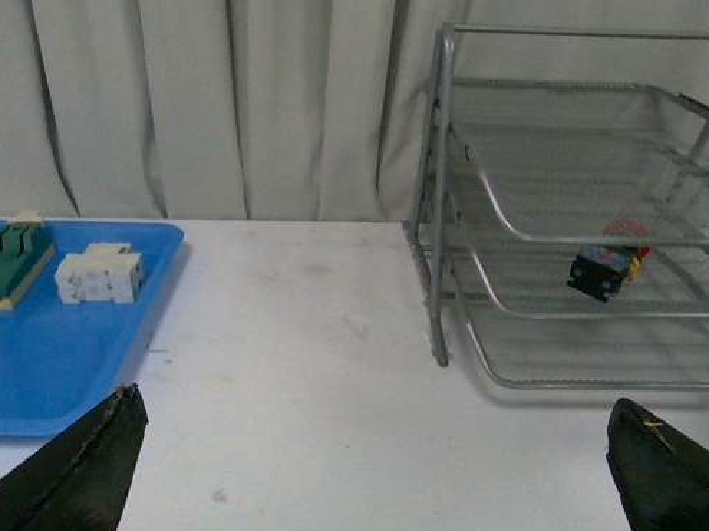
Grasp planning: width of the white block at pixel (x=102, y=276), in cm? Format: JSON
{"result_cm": 8.5}
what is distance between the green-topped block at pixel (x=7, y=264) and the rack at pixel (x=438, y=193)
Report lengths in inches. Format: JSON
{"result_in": 17.2}
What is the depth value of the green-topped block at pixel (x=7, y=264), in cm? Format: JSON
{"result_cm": 58.5}
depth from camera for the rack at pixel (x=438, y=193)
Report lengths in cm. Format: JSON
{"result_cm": 51.1}
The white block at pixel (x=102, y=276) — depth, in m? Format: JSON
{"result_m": 0.566}
